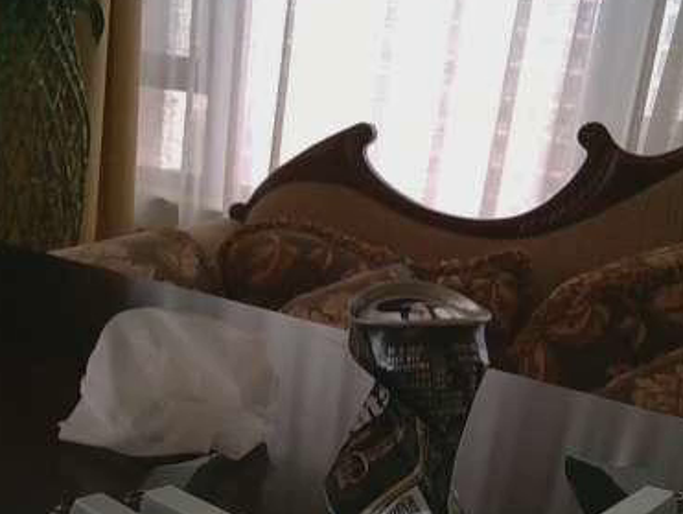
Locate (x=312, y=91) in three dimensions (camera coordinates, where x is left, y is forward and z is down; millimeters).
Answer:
(96, 2460, -553)

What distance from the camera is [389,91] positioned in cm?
235.5

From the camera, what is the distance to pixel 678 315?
130.4 cm

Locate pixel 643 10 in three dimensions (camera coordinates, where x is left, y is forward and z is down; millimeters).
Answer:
(-851, 2042, -694)

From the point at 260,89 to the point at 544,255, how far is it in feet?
4.34

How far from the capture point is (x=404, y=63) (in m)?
2.32

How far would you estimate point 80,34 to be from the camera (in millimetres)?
2345

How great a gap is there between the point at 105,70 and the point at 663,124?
74.13 inches

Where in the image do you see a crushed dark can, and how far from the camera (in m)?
(407, 389), 0.251 m

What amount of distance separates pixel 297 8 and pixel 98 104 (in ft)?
2.58

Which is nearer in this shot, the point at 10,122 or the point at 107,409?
the point at 107,409

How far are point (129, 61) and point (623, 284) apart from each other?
197.6 cm

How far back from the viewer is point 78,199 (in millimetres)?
2176

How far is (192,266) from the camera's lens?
1.60 m

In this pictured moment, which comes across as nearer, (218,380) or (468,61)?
(218,380)

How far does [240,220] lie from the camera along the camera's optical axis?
1.95 meters

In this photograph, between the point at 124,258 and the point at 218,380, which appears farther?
the point at 124,258

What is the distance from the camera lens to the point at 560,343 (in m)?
1.37
